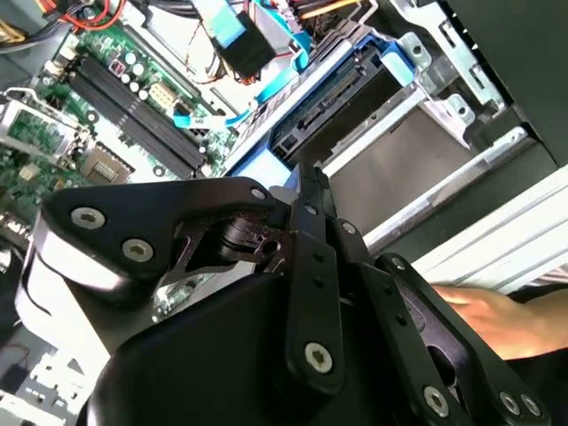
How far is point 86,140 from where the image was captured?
1.067 feet

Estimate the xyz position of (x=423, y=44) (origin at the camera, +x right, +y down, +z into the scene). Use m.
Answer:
(0.062, -0.073, 0.153)

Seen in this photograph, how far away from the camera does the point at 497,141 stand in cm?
15.8

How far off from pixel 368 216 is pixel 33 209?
347mm

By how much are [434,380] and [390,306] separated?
2.0cm

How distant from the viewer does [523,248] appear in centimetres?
38.6

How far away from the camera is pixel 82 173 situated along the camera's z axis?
13.47 inches

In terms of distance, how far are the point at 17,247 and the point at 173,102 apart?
22.0 cm

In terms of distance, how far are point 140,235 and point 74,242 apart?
0.01 meters

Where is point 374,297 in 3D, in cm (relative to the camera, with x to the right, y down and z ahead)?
(2.3, 2.2, 8.9)

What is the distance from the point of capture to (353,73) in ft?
0.53

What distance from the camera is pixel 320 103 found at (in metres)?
0.17

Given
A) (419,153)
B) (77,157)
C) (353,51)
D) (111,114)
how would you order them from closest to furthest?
(353,51), (419,153), (111,114), (77,157)

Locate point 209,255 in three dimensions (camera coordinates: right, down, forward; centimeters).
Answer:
(-2.4, 1.4, 11.5)

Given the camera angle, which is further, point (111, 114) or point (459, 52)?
point (111, 114)

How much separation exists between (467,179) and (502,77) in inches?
1.86

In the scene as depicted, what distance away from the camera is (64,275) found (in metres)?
0.07

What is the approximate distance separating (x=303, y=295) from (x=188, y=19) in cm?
27.8

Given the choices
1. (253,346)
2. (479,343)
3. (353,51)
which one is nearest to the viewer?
(253,346)

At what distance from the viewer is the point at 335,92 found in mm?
166

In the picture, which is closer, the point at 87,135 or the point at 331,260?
the point at 331,260

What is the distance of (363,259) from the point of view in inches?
4.47

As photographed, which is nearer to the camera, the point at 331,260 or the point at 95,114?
the point at 331,260
